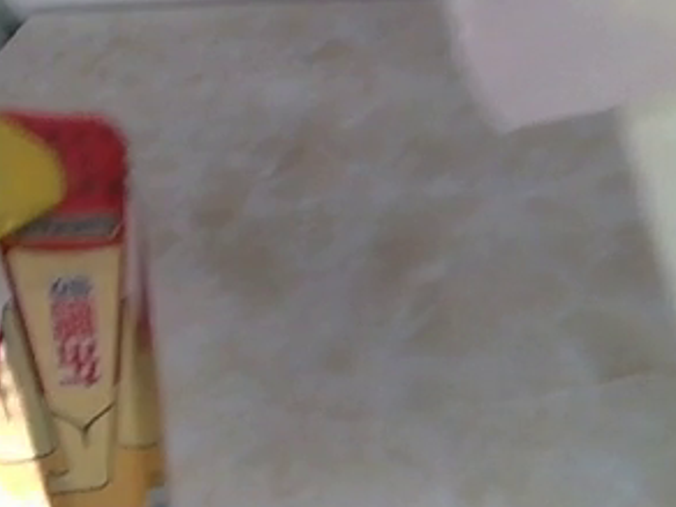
further back: the spot at (452, 385) or the spot at (526, 45): the spot at (452, 385)
depth excess of the spot at (538, 489) over the spot at (72, 225): 10.9 centimetres
the spot at (413, 128) z-depth: 54.5 centimetres
